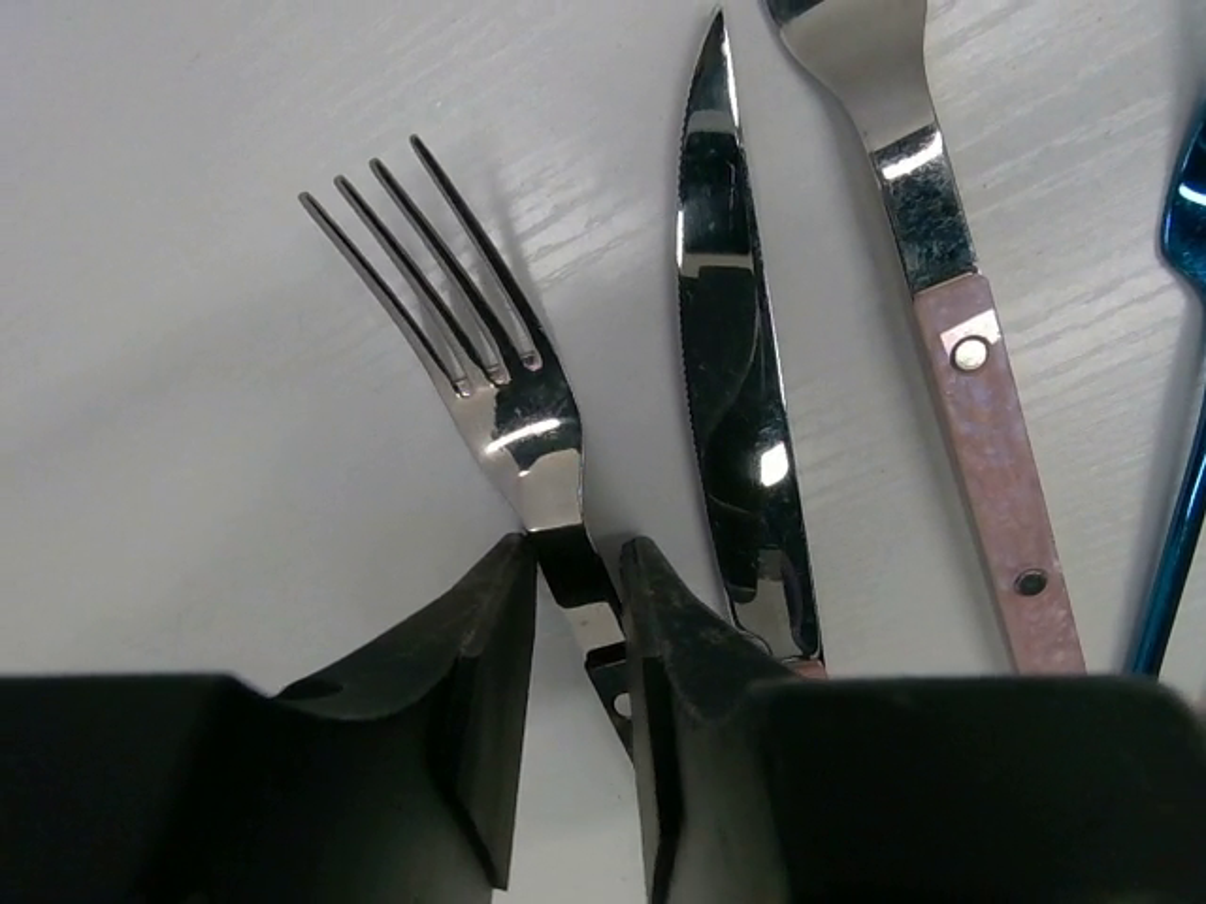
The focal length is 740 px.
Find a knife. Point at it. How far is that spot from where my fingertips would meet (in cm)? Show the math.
Where the fingertips would meet: at (579, 542), depth ≈ 14.9 cm
Knife: at (747, 434), depth ≈ 13.5 cm
Ahead = object depth - fingertip depth = 13.5 - 14.9 = -1.4 cm
Right of the fingertips ≈ 3.1 cm
Down from the fingertips ≈ -2.1 cm
Total distance = √(ahead² + right² + down²) = √((-1.4)² + 3.1² + (-2.1)²) = 4.0 cm
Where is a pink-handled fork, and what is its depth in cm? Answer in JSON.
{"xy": [971, 375], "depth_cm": 12.5}
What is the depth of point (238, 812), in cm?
3.6
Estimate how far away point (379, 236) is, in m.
0.132
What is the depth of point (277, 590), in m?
0.163
